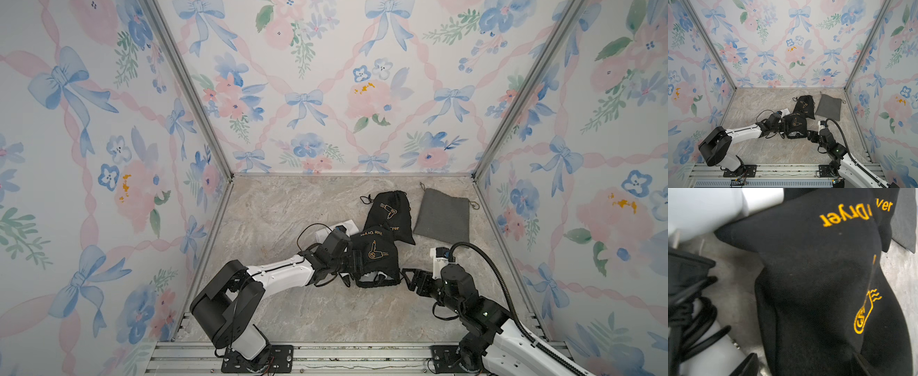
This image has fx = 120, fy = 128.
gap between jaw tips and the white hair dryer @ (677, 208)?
My estimate: 11.4cm.
